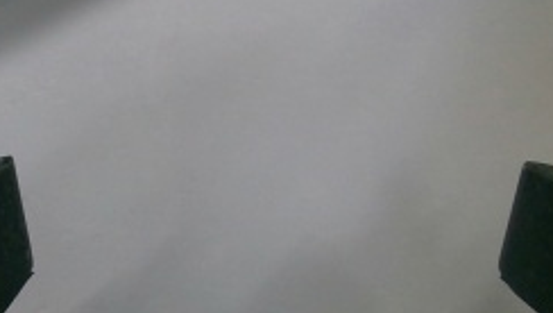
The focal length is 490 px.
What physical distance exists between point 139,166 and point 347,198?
6.0 cm

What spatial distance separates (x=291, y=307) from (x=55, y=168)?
7.7cm

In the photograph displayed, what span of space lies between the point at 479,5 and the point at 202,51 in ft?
0.324

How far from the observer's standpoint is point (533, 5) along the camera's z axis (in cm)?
18.5

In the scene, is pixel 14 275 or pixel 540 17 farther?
pixel 540 17

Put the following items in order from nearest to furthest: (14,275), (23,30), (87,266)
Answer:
(14,275) < (87,266) < (23,30)

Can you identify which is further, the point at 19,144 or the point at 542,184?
the point at 19,144

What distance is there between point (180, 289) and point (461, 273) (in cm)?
7.3

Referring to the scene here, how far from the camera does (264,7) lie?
0.174 m

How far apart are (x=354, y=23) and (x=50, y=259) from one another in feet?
0.402

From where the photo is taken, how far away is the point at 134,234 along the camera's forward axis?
12.8 cm

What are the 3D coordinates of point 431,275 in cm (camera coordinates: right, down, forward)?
(4.0, 3.1, 13.0)

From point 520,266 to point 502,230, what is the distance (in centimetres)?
4.8

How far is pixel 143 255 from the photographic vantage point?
0.411ft

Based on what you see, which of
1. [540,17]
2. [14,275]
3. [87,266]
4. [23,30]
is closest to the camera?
[14,275]

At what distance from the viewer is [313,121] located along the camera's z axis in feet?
0.498

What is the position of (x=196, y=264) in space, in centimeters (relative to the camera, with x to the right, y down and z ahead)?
(-2.1, 2.8, 12.5)

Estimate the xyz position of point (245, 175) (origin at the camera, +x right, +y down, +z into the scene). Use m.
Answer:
(-0.009, 0.006, 0.140)

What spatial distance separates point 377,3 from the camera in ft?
0.589

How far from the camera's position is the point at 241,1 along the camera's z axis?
0.575 ft

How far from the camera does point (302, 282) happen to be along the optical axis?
4.94 inches

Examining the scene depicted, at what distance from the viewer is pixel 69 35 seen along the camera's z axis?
0.530ft
